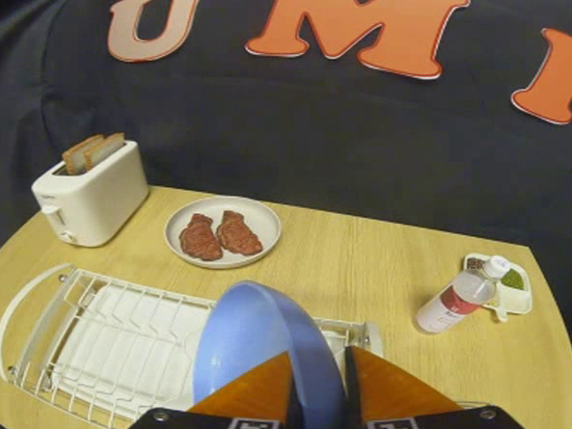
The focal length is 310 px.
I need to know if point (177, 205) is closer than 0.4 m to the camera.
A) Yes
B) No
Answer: B)
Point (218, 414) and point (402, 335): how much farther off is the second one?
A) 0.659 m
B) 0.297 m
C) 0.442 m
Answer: B)
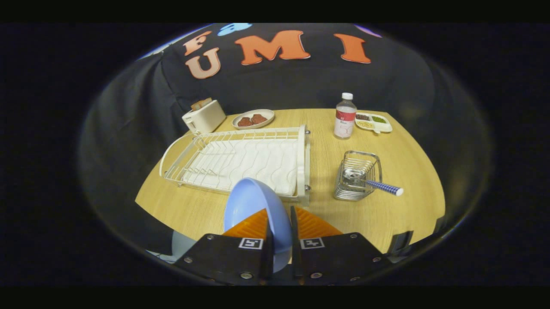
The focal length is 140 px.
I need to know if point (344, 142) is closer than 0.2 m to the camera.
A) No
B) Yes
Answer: A)
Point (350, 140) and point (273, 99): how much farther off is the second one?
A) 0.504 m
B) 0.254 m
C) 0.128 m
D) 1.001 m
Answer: B)
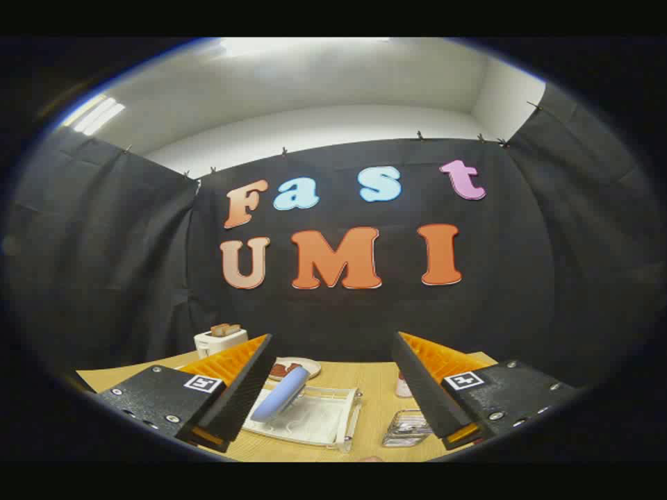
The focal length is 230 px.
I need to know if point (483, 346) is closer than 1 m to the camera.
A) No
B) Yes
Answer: B)
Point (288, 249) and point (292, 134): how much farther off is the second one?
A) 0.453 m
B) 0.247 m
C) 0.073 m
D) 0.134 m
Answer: B)
